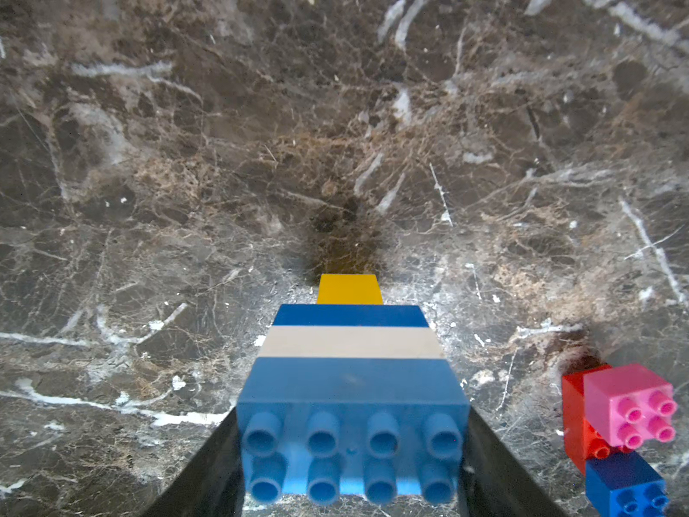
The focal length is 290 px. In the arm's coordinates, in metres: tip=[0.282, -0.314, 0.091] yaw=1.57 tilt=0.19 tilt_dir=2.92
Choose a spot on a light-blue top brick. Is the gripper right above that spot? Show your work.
Light-blue top brick: pixel (351, 403)
Going straight down, the gripper lands at: (349, 422)
Gap right in the picture ≈ 0.000 m
Gap up in the picture ≈ 0.019 m
Picture right, in the arm's axes = (cos(yaw), sin(yaw)) = (cos(1.57), sin(1.57)) = (0.001, 1.000)
Picture up, in the arm's axes = (-sin(yaw), cos(yaw)) = (-1.000, 0.001)
Move = gap right × picture right + gap up × picture up = 0.000 × (0.001, 1.000) + 0.019 × (-1.000, 0.001) = (-0.019, 0.000) m
Target = tip + move = (0.282, -0.314) + (-0.019, 0.000) = (0.263, -0.314) m
Distance to move = √((-0.019)² + 0.000²) = 0.019 m
Lined up (within 0.02 m)? 0.019 < 0.02, so yes
